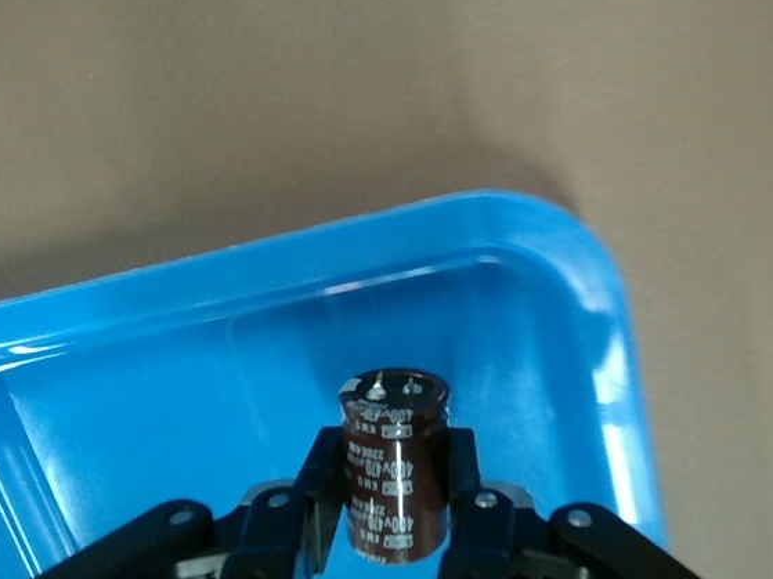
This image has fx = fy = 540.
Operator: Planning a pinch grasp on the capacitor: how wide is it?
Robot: 2.7cm
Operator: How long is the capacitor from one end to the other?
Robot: 5.0cm
